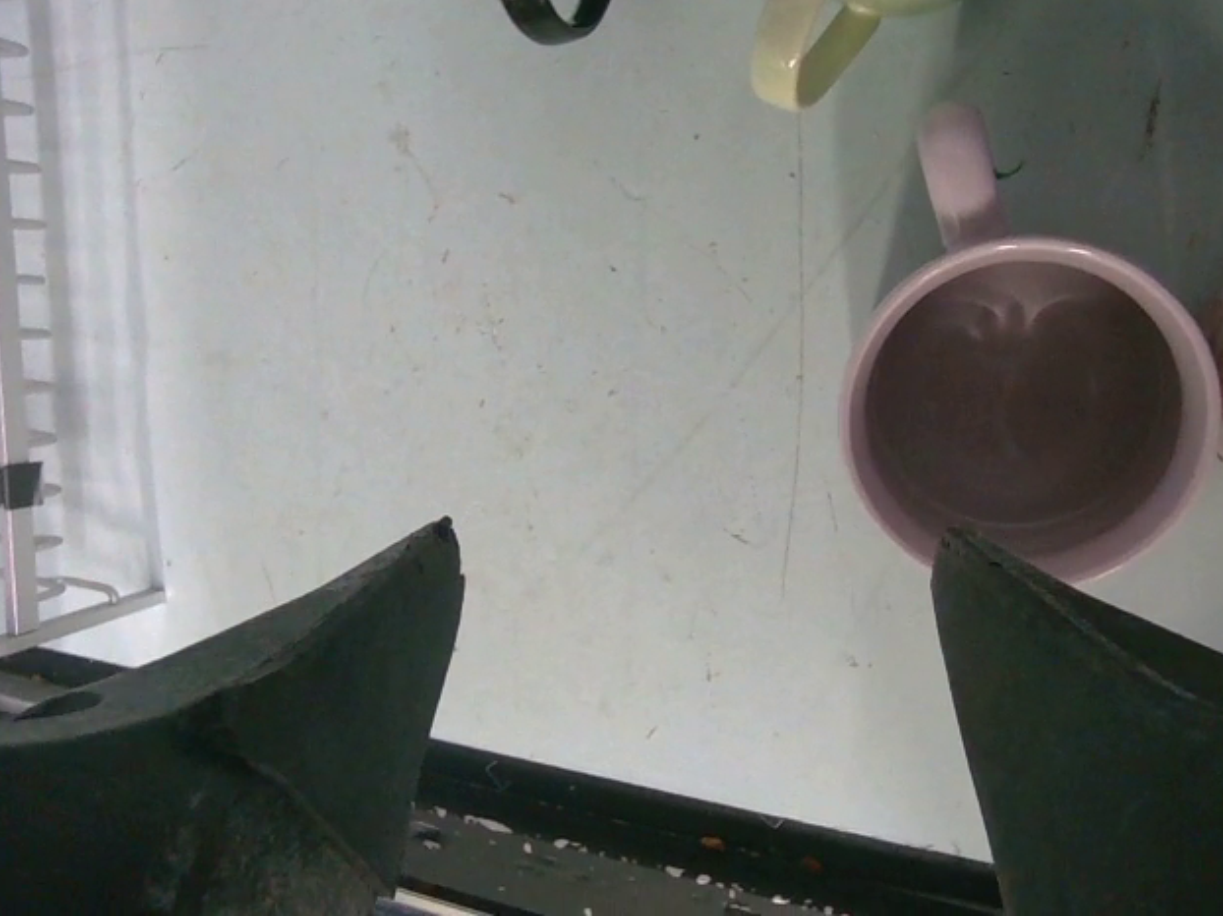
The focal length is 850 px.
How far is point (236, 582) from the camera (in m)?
0.418
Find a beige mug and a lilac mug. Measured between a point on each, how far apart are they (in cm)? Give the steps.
Beige mug: pixel (793, 65), depth ≈ 22.5 cm
Lilac mug: pixel (1031, 390), depth ≈ 28.7 cm
Offset across the image ≈ 12.0 cm
Depth offset = 28.7 - 22.5 = 6.2 cm
Distance = √(offset across the image² + depth offset²) = √(12.0² + 6.2²) = 13.5 cm
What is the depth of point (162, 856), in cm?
6.6
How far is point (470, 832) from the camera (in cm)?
39.1
